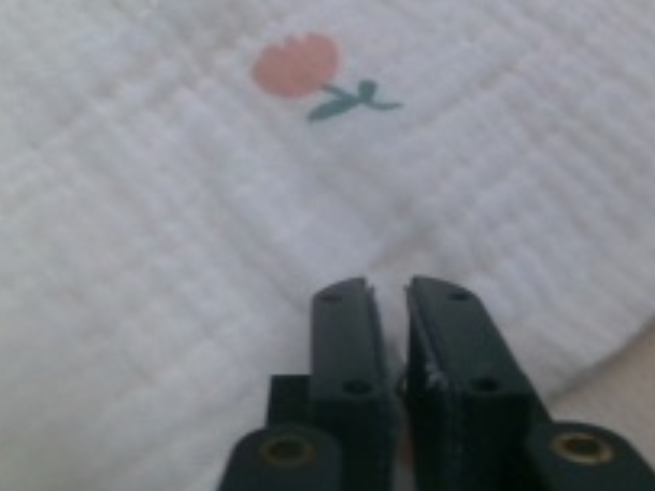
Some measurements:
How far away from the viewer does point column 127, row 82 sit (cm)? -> Maybe 14.3 centimeters.
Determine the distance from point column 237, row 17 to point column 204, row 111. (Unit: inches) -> My estimate is 1.0 inches.
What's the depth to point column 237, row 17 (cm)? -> 15.1 centimeters, roughly.
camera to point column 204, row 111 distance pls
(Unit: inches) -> Close to 5.5 inches.
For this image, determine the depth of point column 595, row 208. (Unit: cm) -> Somewhere near 12.8 centimeters.
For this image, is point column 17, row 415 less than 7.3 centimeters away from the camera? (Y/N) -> N
